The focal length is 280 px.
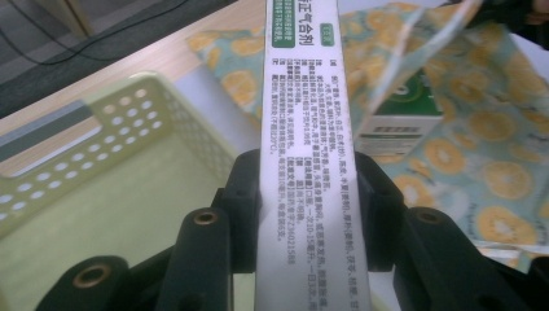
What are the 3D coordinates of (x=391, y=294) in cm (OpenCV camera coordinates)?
(10.7, 12.7, 25.5)

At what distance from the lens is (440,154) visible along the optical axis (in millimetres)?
326

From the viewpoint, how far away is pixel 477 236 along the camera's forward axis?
0.284m

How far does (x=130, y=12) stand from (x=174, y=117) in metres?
1.491

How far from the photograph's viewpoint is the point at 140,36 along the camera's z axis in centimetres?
136.2

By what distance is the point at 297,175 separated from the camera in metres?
0.087

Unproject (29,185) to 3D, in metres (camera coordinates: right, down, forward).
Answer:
(-0.213, 0.026, 0.242)

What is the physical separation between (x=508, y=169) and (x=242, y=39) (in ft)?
1.179

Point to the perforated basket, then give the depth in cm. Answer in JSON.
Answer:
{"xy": [130, 130], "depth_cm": 27.7}

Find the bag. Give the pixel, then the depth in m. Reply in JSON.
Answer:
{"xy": [492, 130], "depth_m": 0.342}

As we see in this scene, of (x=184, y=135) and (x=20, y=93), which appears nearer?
(x=184, y=135)

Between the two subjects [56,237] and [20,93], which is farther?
[20,93]

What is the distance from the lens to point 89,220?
263 millimetres

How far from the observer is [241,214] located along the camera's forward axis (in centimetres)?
7.7

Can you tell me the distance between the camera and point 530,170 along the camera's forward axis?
1.043 ft

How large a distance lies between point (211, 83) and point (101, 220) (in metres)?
0.200

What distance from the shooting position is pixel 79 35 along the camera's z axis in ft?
4.331

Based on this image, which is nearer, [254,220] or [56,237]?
[254,220]

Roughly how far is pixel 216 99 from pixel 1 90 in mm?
1332
